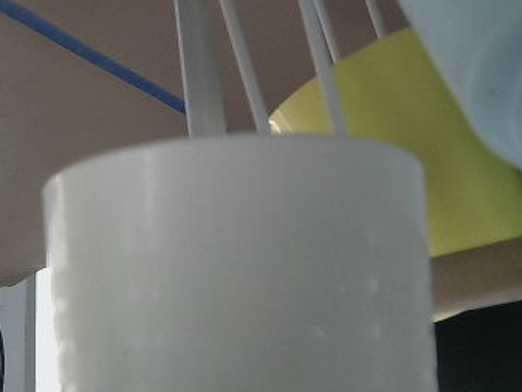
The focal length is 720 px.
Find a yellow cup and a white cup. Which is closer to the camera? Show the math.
Yellow cup: pixel (398, 103), depth ≈ 22.0 cm
White cup: pixel (243, 276), depth ≈ 8.8 cm
Comparison: 8.8 < 22.0
Closer to the camera: white cup
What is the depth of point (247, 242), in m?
0.088
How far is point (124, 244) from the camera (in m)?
0.093
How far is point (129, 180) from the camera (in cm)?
9.4
